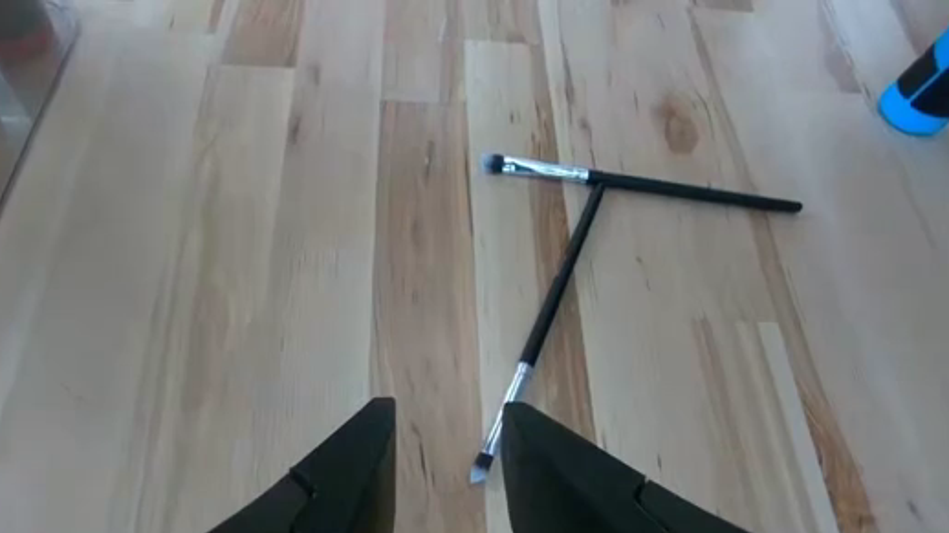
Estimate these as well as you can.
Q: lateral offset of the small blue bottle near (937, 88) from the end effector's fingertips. The horizontal offset in the image from the tool tip to the small blue bottle near (937, 88) is 10.0 inches to the right.
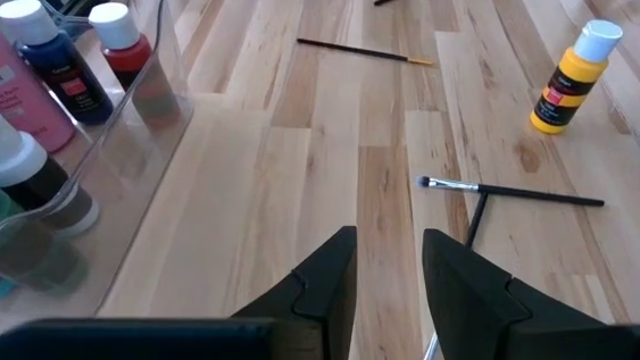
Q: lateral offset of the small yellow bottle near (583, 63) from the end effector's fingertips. The horizontal offset in the image from the tool tip to the small yellow bottle near (583, 63) is 6.6 inches to the right.
